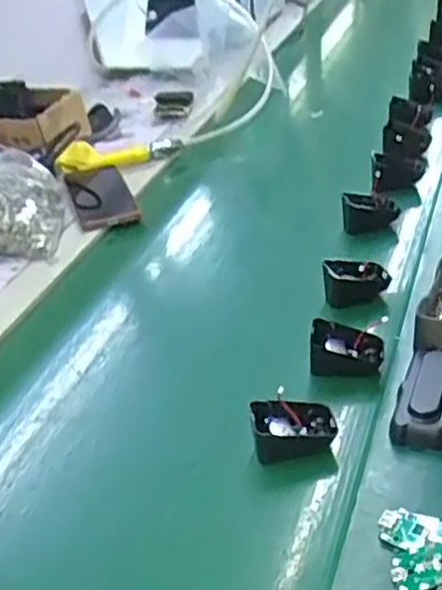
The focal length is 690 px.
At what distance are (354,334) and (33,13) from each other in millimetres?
1081

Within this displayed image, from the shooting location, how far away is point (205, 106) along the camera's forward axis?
1269mm

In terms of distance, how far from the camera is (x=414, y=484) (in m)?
0.486

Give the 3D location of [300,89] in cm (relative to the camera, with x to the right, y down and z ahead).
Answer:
(19.4, -45.2, 169.9)

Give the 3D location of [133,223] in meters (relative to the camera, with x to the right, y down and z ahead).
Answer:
(-0.107, -0.083, 0.963)

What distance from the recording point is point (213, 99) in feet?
4.174

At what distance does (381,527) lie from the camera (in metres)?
0.453

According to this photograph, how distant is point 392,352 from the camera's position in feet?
2.143

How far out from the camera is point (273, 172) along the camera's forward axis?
4.792 feet

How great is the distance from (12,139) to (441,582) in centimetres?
90.9

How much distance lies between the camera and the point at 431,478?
0.491 metres

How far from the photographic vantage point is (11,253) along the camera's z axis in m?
0.910

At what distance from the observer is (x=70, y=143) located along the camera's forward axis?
110.8 cm

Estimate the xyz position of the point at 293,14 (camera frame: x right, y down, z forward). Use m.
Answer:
(0.184, -0.629, 1.762)
